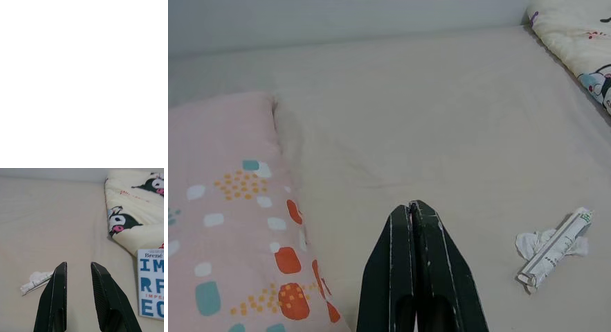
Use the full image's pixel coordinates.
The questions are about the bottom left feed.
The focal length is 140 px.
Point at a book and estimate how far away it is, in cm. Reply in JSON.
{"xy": [158, 284], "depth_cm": 37.8}
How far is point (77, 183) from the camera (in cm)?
88.1
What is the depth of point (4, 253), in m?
0.501
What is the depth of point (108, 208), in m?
0.647
